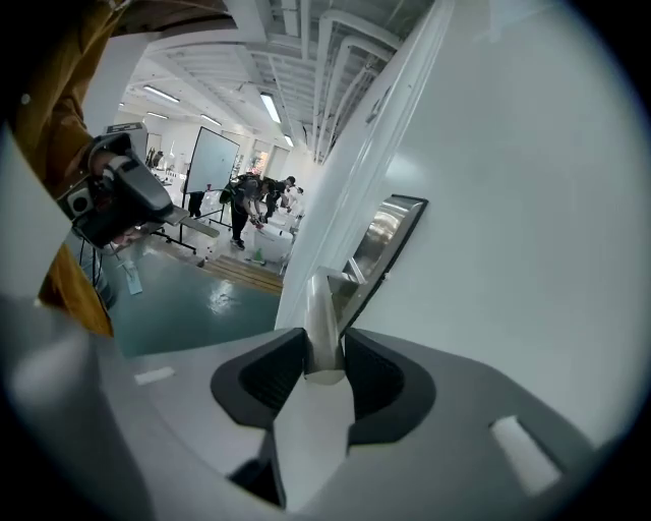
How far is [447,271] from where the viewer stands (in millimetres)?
82

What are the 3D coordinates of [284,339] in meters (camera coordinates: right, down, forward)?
(-0.024, 0.049, 0.082)

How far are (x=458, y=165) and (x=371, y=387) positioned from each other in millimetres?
165

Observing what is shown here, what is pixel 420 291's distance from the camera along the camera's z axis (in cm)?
9.7

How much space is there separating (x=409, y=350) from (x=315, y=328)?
65mm

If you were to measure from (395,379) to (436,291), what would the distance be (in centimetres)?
6.0

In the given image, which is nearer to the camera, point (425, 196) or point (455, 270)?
point (455, 270)

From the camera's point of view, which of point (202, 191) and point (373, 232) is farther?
point (202, 191)

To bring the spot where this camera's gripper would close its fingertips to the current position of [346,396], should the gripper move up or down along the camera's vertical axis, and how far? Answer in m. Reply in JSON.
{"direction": "down", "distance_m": 0.081}

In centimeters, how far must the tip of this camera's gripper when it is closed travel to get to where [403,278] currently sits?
8.1

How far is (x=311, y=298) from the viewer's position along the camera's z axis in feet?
0.418

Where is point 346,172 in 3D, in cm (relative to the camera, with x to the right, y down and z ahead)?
(7.7, -31.0, 52.8)

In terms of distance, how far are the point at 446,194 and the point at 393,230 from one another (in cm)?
5.9

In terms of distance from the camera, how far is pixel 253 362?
0.189ft

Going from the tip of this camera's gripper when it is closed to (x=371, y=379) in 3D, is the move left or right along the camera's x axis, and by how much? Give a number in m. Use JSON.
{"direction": "right", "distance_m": 0.032}

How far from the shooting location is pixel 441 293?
81 millimetres

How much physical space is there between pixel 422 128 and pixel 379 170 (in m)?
0.096

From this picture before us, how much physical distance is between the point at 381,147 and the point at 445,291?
0.273 m

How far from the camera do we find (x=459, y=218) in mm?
82

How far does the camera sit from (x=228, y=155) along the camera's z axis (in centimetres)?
202.0

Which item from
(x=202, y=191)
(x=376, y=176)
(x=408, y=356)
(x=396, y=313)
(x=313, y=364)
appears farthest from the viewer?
(x=202, y=191)

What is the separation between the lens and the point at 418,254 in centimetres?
11.2

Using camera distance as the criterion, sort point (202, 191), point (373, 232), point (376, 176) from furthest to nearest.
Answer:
point (202, 191) → point (376, 176) → point (373, 232)

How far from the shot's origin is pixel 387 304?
0.419 ft

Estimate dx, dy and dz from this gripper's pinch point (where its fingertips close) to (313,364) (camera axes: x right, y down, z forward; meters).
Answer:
(-0.001, 0.019, -0.018)

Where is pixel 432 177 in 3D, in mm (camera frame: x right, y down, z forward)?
(98, -72, 115)

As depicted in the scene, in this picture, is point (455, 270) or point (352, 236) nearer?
point (455, 270)
